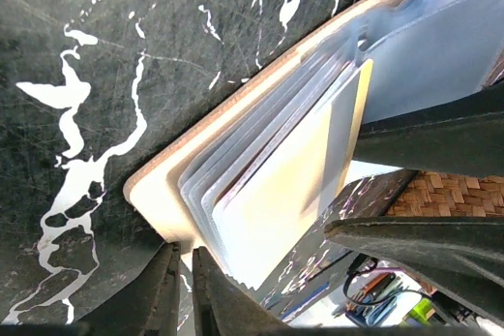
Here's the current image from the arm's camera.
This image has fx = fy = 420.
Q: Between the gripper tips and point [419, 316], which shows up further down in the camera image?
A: In the camera image, point [419, 316] appears further down.
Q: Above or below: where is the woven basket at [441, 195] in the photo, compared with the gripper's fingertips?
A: In the photo, the woven basket at [441, 195] is above the gripper's fingertips.
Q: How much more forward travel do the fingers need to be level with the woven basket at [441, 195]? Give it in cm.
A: 13.2 cm more.
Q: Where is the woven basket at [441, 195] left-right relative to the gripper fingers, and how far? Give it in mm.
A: 201 mm to the right to line up with the woven basket at [441, 195].
